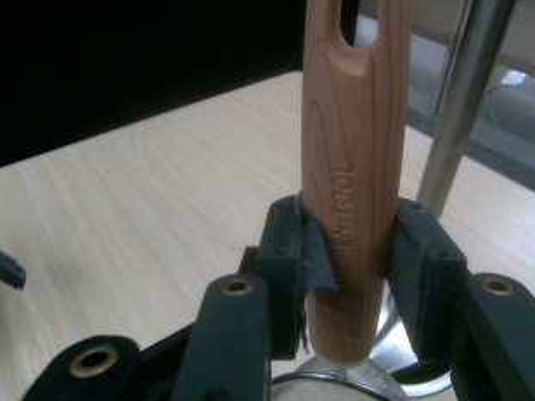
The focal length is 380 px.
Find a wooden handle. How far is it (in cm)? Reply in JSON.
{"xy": [354, 78], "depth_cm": 7.8}
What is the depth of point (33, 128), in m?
0.898
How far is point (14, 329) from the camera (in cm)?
32.7
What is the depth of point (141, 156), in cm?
51.7
